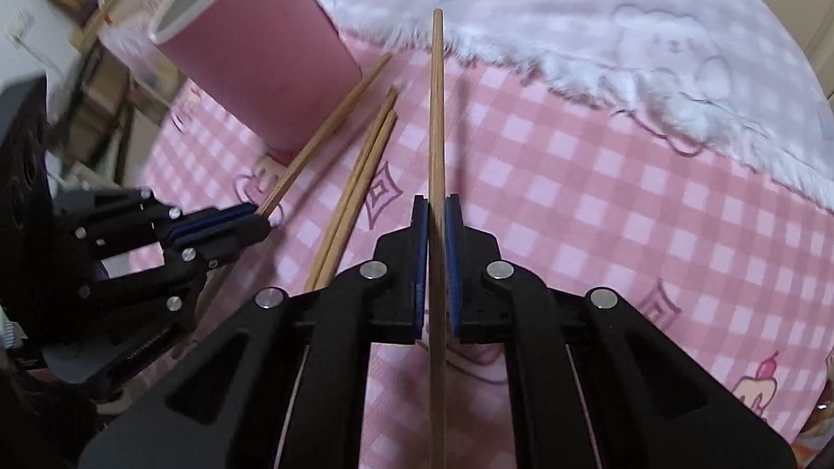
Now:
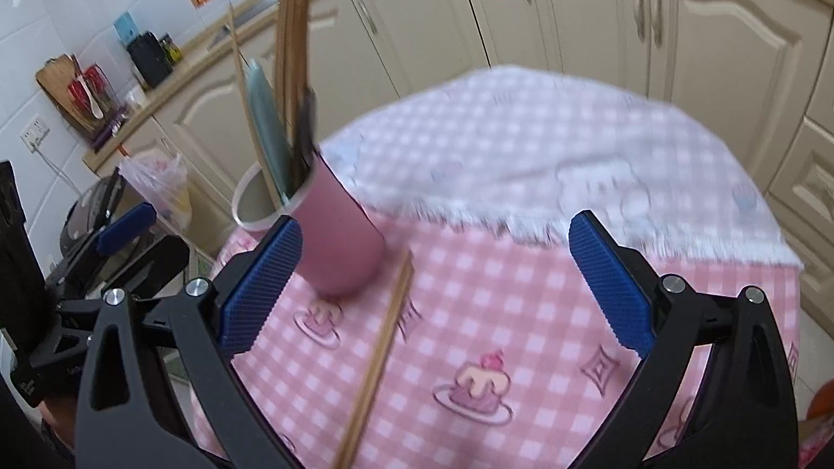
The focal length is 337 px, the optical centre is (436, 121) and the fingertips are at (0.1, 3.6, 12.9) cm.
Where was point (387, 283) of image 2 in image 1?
[357, 137]
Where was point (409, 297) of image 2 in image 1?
[385, 158]
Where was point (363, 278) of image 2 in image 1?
[323, 126]
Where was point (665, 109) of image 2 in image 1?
out of view
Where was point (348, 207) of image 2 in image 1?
[304, 6]
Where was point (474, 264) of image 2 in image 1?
[489, 120]
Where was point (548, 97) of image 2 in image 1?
out of view
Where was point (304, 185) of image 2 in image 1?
out of view
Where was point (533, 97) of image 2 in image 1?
out of view
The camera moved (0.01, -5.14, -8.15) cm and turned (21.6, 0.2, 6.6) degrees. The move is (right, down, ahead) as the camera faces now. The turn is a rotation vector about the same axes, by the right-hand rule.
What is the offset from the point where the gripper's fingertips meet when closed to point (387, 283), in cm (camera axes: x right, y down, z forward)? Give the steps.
Match in image 1: (357, 137)
Lens distortion: too large to triangulate
Depth by eye ~ 25.1 cm
Right of the camera ~ -4.1 cm
Down from the camera ~ 13.3 cm
Offset = (right, down, depth) - fingertips = (-4.1, 13.3, 25.1) - (0.1, 3.6, 12.9) = (-4.2, 9.7, 12.2) cm
Between the fingers? no
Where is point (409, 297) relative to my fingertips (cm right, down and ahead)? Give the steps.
Match in image 1: (385, 158)
Lens distortion: too large to triangulate
Depth by eye ~ 23.5 cm
Right of the camera ~ -2.2 cm
Down from the camera ~ 13.7 cm
Offset = (right, down, depth) - fingertips = (-2.2, 13.7, 23.5) - (0.1, 3.6, 12.9) = (-2.3, 10.1, 10.6) cm
Between the fingers? no
